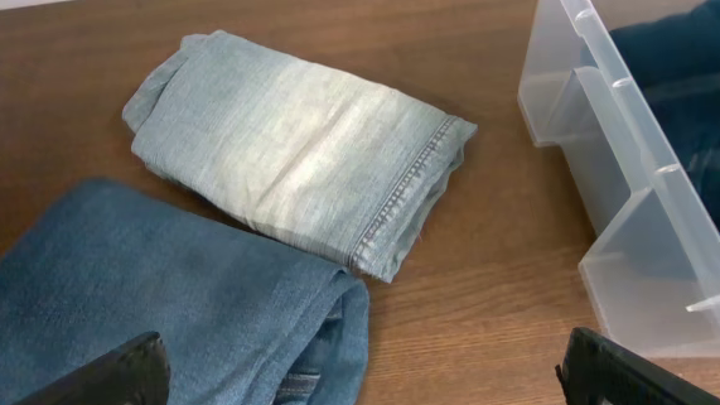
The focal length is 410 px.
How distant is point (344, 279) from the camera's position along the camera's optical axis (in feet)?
0.814

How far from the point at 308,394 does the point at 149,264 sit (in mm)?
129

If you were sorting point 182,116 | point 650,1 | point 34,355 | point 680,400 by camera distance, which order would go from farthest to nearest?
point 650,1 > point 182,116 > point 34,355 > point 680,400

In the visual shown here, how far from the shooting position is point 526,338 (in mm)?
277

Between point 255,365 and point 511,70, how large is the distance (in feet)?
1.114

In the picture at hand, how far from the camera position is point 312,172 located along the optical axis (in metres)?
0.305

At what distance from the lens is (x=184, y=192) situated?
356 mm

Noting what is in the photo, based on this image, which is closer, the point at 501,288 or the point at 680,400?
the point at 680,400

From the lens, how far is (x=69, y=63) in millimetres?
448

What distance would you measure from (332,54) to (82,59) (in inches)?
10.77

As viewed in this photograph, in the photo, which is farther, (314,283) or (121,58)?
(121,58)

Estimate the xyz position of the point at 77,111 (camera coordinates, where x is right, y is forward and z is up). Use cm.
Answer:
(-28.2, 41.4, 9.1)

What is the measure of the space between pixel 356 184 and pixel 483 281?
4.62 inches

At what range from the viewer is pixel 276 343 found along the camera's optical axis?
0.229m

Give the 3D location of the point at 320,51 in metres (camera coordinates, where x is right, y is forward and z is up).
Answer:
(-0.040, 0.424, 0.156)

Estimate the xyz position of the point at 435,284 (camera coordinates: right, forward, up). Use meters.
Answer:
(0.056, 0.300, -0.060)

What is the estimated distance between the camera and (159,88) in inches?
12.98

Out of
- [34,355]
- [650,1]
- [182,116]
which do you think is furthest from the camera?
[650,1]

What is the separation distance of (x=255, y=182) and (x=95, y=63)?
0.283 m

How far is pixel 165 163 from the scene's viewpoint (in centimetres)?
31.3

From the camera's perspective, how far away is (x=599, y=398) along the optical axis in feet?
0.264

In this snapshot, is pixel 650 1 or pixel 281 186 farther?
pixel 650 1

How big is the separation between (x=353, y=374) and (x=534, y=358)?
0.399 feet
